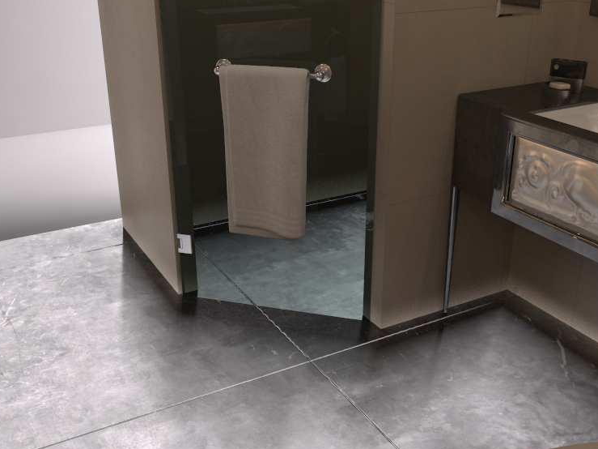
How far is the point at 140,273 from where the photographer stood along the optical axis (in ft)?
10.2

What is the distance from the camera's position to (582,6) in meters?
2.52

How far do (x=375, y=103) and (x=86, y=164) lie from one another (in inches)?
74.7

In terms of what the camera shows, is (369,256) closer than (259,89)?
No

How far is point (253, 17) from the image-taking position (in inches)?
217

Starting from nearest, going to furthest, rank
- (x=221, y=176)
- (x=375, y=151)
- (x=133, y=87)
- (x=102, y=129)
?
(x=133, y=87) → (x=375, y=151) → (x=102, y=129) → (x=221, y=176)

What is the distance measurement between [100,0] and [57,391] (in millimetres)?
1689

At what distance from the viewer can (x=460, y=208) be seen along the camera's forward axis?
2654mm

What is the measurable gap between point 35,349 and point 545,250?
6.28 feet

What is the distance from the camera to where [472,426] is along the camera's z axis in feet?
7.07

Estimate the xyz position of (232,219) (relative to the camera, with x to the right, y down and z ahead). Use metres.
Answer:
(-0.25, -0.02, 2.66)

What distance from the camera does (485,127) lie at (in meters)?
2.36

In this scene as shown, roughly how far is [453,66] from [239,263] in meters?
3.39

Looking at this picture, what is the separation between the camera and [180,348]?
8.42ft

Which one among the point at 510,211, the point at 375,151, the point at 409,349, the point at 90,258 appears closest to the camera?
the point at 510,211

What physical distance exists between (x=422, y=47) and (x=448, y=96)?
0.21 meters

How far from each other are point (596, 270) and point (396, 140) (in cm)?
86

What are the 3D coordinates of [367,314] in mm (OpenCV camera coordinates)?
(476, 619, 4955)

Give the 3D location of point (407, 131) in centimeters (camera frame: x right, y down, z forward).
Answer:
(37, -31, 241)

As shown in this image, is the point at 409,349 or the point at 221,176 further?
the point at 221,176

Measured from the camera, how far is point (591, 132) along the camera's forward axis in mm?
2010

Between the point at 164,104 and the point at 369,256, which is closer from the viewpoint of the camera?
the point at 164,104

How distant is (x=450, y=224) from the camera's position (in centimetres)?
263
